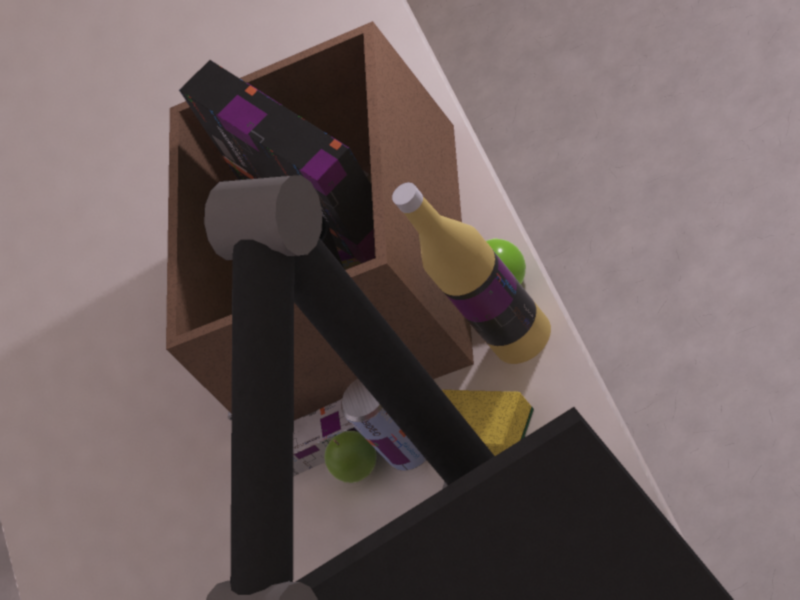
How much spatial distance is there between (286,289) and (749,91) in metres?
1.68

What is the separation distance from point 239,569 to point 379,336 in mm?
312

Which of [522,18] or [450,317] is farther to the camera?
[522,18]

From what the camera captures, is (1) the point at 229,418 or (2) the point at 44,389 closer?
(1) the point at 229,418

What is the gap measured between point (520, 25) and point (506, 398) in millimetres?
1464

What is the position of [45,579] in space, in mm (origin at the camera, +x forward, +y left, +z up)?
(3209, 450, -355)

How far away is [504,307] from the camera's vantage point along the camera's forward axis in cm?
294.8

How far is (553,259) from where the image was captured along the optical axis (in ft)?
12.95

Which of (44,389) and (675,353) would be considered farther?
(675,353)

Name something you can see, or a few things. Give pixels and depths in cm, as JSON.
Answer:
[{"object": "bottle", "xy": [476, 281], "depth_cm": 290.5}]

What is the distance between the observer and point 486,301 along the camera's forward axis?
2.93m

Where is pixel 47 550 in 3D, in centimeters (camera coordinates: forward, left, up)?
(323.7, 45.2, -32.1)

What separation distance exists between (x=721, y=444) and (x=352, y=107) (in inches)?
29.99

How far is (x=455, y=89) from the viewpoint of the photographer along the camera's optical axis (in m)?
4.28

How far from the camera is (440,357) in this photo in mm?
3043

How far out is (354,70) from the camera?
3207 millimetres

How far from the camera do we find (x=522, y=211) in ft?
13.25

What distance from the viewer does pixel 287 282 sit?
2.43 m
